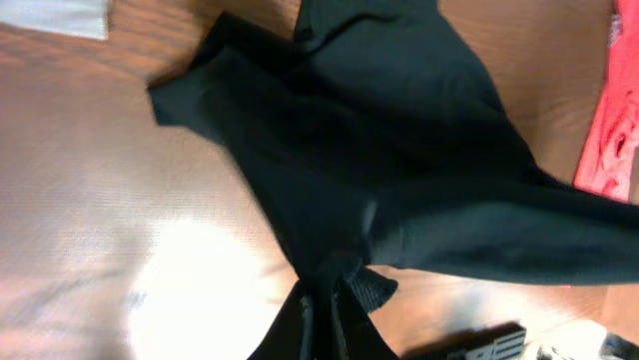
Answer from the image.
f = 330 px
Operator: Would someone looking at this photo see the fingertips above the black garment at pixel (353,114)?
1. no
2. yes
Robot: 1. no
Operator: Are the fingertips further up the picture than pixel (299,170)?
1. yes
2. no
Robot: 2. no
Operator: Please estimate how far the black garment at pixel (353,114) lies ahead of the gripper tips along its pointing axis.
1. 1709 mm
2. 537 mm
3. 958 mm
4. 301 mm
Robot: 4. 301 mm
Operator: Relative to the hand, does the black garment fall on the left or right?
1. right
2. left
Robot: 1. right
